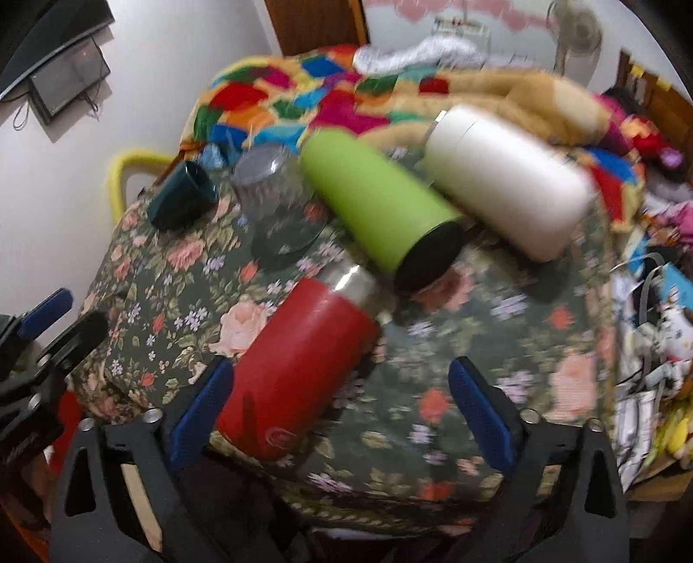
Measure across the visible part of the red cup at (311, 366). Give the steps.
True size ≈ 5.7 cm
Edge pixels: (263, 329), (339, 387)
Size in pixels = √((339 - 263)² + (387 - 329)²) = 96 px
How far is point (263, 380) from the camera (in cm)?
13.7
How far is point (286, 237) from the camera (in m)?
0.23
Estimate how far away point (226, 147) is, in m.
0.54
